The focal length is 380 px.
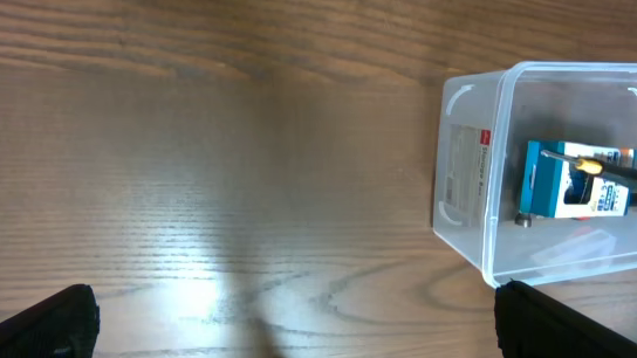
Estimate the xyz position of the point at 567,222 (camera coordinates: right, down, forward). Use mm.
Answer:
(288, 51, 444)

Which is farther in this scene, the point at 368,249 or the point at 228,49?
the point at 368,249

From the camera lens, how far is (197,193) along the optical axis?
0.33m

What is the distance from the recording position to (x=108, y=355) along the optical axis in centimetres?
33.6

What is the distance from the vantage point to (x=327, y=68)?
0.34 metres

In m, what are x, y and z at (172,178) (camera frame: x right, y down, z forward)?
(-0.123, -0.001, 0.318)

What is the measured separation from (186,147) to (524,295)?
28.4cm

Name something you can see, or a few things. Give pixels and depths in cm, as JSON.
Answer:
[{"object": "container", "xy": [464, 178], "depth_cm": 34.3}, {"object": "box", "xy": [568, 184], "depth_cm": 38.1}]

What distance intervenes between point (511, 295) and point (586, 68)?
0.29 meters

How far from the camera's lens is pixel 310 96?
0.34 meters

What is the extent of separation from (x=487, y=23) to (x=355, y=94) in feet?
0.51

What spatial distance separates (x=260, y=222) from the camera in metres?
0.35

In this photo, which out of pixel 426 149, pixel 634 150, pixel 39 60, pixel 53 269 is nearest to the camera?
pixel 39 60

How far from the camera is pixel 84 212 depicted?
0.30 m

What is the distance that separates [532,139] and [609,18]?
15.8 cm

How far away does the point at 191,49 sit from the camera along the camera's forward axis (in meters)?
0.30

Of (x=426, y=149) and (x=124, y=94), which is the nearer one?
(x=124, y=94)

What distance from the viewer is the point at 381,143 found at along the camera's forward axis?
36.7cm
